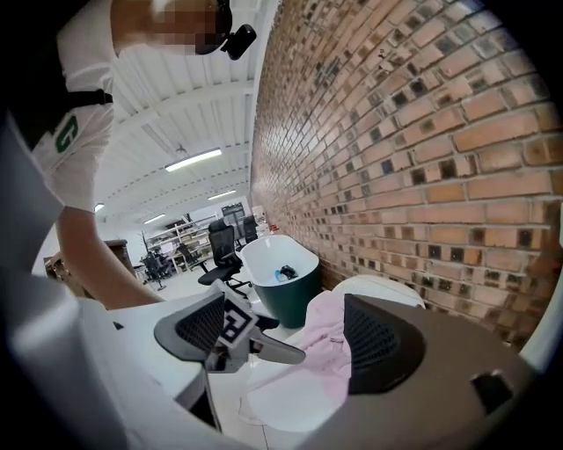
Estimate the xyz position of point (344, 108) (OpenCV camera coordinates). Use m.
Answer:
(0.253, -0.504, 0.428)

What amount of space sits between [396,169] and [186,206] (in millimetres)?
6508

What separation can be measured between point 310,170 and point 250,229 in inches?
110.23

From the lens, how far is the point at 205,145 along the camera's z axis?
7.892 feet

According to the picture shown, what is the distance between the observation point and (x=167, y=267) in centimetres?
395.6

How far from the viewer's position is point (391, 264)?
46.5 centimetres

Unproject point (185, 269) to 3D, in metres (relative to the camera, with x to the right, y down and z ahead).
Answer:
(-3.845, 1.660, 4.292)

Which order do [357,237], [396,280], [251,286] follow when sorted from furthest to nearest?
1. [251,286]
2. [357,237]
3. [396,280]

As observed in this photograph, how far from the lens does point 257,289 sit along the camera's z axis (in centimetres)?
93.2

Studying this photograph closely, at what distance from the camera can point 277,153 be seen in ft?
4.318

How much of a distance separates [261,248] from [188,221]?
493.4 centimetres

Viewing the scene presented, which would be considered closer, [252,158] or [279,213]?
[279,213]

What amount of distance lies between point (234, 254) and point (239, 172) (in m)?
3.701

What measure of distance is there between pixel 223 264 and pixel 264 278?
67.3 cm

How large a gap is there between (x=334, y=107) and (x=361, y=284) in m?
0.761

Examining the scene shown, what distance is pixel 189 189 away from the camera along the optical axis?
4103 millimetres

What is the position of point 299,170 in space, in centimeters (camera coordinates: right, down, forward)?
(11.6, -44.3, 101.2)

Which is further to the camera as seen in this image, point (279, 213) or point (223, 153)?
point (223, 153)

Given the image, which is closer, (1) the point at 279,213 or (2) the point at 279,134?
(2) the point at 279,134

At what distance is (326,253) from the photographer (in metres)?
1.008

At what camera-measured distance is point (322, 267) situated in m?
1.166

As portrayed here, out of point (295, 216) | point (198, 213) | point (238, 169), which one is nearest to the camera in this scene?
point (295, 216)

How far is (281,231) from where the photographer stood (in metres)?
2.234
